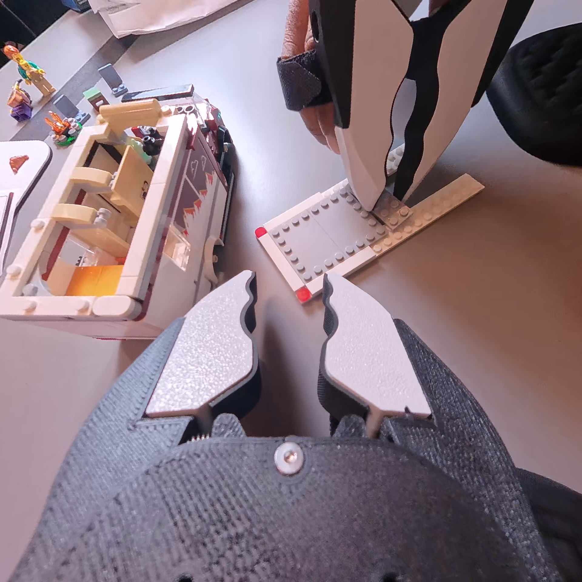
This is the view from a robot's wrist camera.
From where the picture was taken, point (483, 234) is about 15.4 cm away.
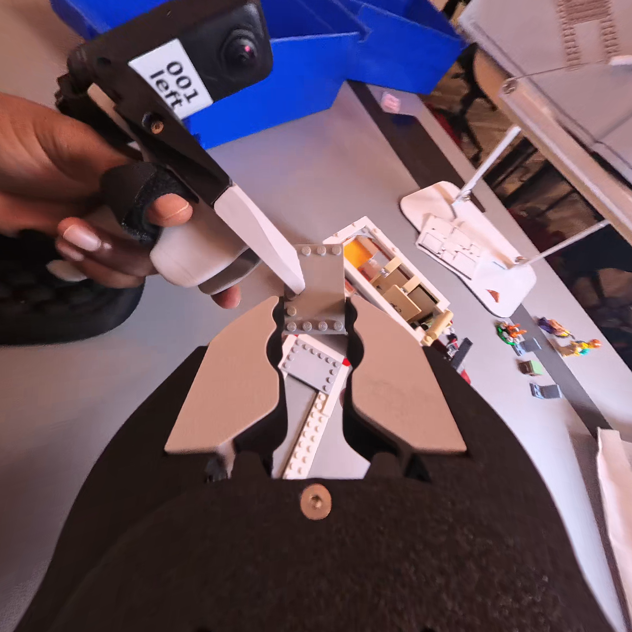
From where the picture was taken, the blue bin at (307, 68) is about 32.2 cm away.
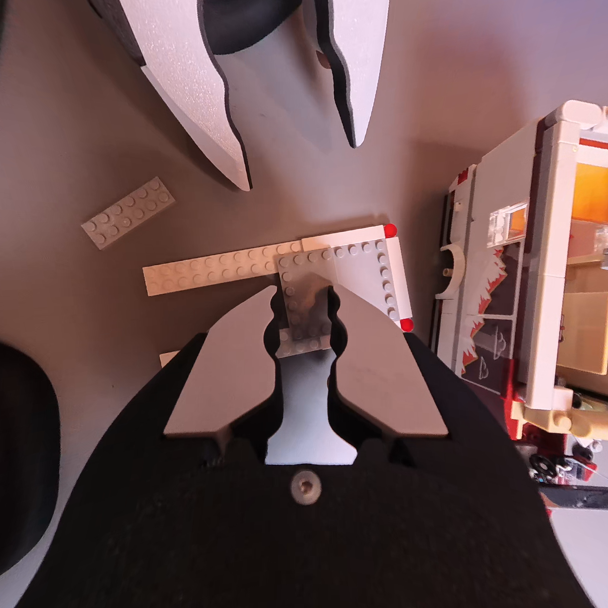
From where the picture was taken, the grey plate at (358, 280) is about 15.0 cm away.
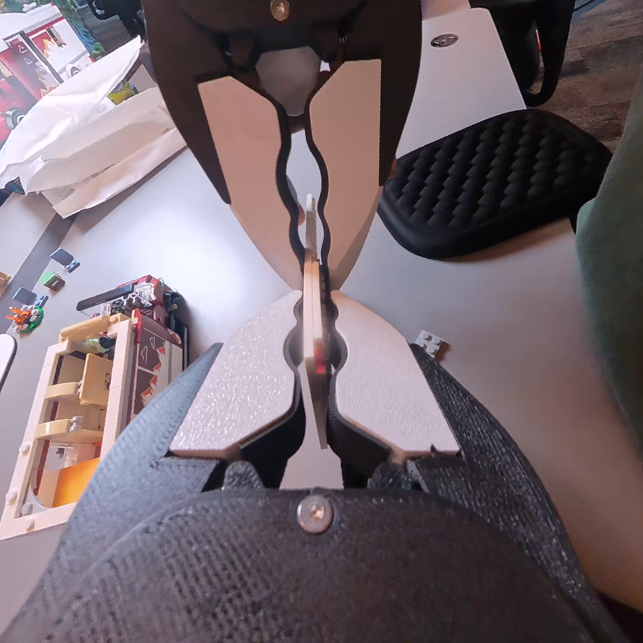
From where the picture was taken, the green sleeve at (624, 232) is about 15.4 cm away.
